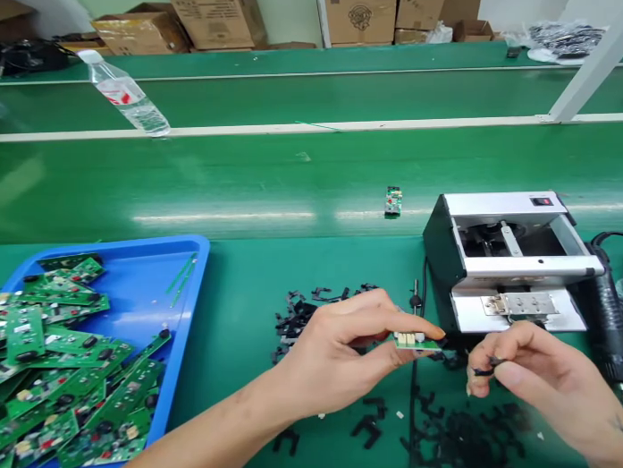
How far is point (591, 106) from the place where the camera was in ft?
2.892

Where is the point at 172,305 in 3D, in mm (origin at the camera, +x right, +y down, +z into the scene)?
(-185, 127, 433)

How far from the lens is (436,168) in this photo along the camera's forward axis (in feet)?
1.760

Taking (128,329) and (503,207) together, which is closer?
(503,207)

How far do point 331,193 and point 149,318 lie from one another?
367 mm

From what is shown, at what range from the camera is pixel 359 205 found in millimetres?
496

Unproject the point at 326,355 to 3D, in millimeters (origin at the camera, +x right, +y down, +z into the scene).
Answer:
(12, 112, 209)

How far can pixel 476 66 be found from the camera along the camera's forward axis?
858 mm

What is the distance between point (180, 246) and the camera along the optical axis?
47.3 centimetres

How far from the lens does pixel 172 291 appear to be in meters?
0.449

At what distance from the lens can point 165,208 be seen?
582 millimetres

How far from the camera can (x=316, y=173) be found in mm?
576

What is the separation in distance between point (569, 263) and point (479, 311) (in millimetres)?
107

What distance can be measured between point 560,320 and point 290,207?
0.435 metres

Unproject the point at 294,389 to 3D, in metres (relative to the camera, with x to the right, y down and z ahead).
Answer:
(-0.010, 0.141, 0.214)

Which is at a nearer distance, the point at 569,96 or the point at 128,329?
the point at 128,329

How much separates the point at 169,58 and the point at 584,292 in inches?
64.54

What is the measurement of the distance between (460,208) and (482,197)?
0.032 metres

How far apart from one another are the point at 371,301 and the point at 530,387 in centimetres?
13.1

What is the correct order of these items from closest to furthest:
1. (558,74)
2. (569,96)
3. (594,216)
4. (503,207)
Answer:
(503,207), (594,216), (569,96), (558,74)

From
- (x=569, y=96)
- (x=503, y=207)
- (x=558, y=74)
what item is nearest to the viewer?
(x=503, y=207)

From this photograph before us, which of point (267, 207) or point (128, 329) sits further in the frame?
point (267, 207)

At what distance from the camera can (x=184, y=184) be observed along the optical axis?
629mm
